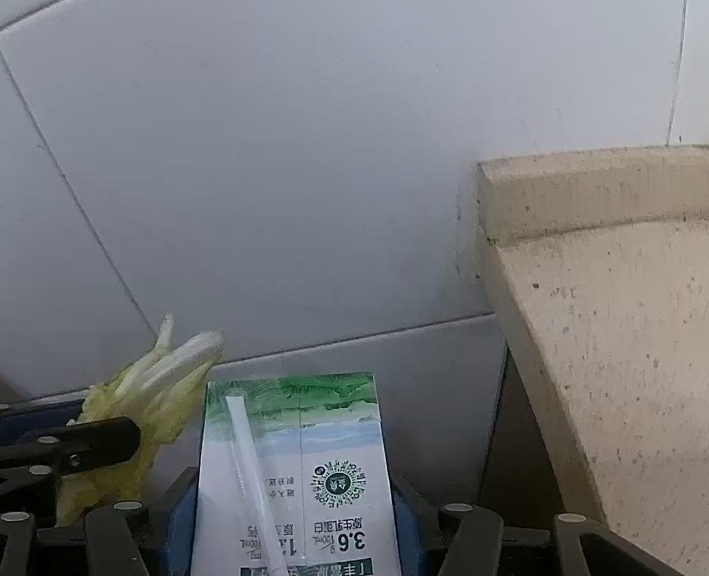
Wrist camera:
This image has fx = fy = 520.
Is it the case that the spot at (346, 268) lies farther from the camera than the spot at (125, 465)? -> Yes
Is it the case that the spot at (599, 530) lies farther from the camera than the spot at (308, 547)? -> No
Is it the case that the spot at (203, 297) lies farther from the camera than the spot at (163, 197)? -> Yes
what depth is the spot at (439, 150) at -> Roughly 24.6 centimeters from the viewpoint.
